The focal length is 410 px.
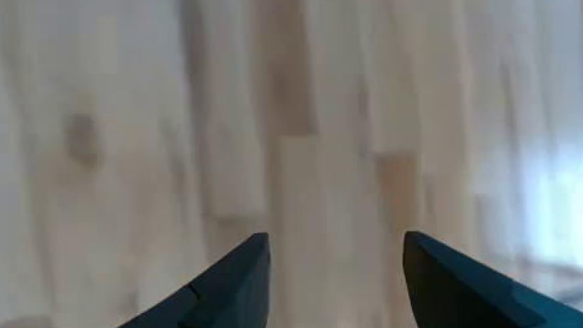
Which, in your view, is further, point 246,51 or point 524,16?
point 524,16

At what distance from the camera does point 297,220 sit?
0.29 meters

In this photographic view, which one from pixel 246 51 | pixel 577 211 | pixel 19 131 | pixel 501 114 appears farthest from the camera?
pixel 577 211

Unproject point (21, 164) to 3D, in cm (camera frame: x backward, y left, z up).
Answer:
(-23.6, 15.5, 0.0)

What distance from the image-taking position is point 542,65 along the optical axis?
14.29 inches

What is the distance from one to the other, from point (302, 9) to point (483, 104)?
17.5 centimetres

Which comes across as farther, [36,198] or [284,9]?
[284,9]

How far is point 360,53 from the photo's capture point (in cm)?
30.5

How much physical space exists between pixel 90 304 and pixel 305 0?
24.7 cm

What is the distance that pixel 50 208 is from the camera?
0.24 m

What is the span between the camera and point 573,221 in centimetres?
37.5

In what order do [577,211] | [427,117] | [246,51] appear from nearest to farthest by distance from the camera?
[246,51], [427,117], [577,211]

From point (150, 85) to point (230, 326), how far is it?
0.22 m

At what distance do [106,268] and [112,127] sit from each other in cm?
8.7

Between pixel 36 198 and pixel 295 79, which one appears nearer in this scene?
pixel 36 198

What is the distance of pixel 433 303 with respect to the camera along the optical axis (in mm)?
84

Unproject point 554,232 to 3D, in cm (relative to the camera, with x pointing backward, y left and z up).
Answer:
(-36.7, -24.8, -6.5)

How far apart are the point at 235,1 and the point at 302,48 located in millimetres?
55

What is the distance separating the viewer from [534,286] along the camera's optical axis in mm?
359

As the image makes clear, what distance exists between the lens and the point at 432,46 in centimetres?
32.6

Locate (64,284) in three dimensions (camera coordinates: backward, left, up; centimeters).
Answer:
(-24.1, 13.5, -7.2)

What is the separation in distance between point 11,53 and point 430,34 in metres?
0.29

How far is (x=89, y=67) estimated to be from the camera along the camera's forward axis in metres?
0.25
